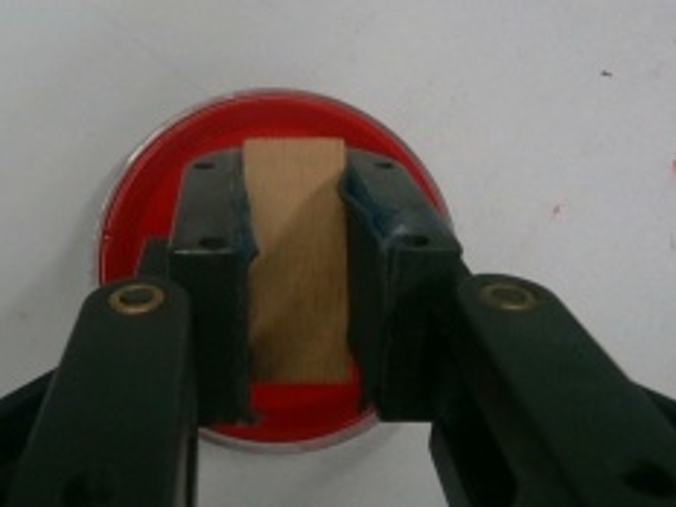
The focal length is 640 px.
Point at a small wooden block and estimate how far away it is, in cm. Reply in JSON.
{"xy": [292, 167], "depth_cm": 10.6}
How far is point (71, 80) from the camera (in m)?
0.158
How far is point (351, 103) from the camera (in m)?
0.158
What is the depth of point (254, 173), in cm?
10.5
